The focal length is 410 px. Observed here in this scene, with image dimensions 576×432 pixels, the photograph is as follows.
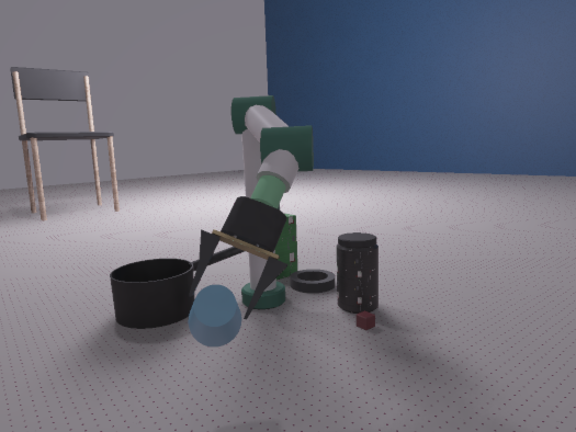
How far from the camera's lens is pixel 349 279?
819mm

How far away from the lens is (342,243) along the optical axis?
0.82 metres

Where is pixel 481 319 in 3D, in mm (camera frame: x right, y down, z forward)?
(367, 197, 791)

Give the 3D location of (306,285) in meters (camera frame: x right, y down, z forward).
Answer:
(0.043, 0.162, 0.950)

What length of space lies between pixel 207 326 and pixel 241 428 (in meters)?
0.14

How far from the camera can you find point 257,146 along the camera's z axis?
815mm

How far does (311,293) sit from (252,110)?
17.29 inches

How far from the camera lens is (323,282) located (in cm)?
95.2

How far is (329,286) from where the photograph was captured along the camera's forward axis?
37.93 inches

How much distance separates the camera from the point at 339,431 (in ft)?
1.63

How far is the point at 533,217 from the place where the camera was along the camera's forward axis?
5.730 feet

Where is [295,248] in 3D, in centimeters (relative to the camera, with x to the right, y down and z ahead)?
(2.0, 8.6, 107.5)

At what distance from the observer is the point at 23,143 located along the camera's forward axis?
231.3 cm

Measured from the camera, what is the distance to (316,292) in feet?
3.12
